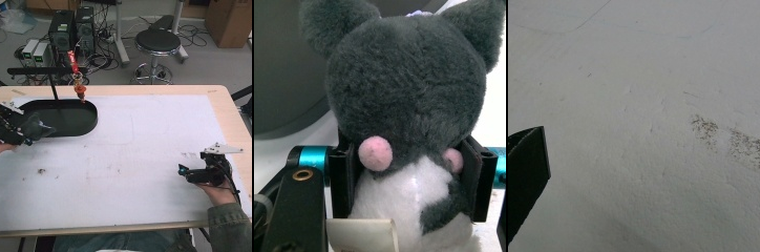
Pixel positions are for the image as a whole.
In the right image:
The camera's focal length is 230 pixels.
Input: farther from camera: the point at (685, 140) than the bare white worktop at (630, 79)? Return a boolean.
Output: False
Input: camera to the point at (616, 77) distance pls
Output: Roughly 0.196 m.
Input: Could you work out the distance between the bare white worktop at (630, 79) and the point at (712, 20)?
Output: Roughly 0.113 m.
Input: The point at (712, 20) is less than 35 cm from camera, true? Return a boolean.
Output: True
